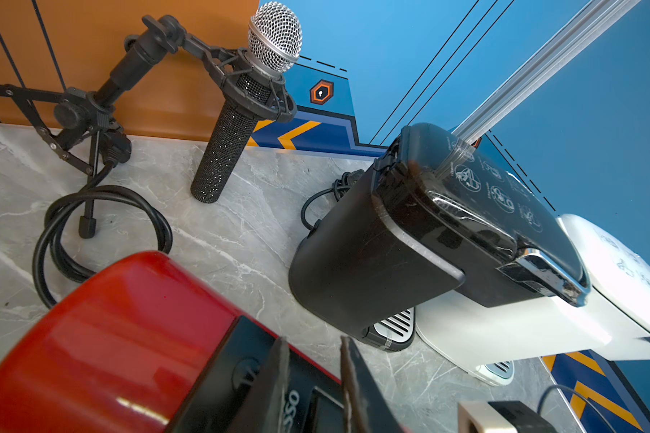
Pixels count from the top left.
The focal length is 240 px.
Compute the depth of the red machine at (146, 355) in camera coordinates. approximately 0.090 m
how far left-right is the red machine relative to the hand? 0.063 m to the left
